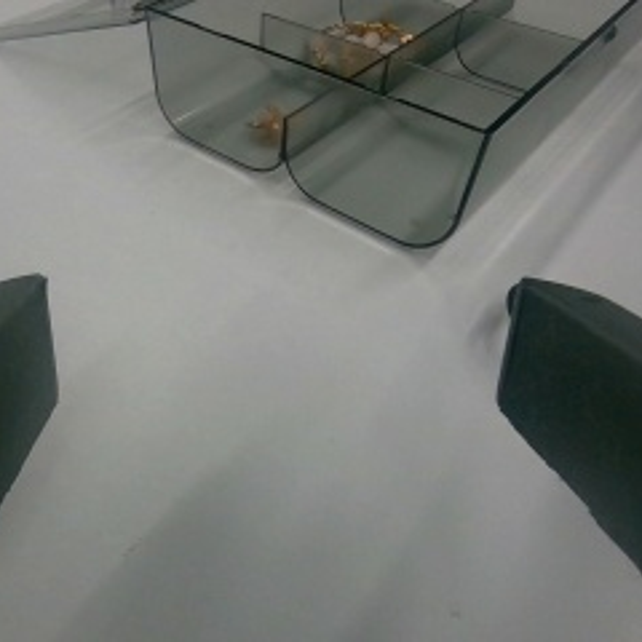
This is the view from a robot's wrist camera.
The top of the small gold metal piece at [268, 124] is three centimetres above the table.
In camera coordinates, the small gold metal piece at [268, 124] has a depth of nineteen centimetres.
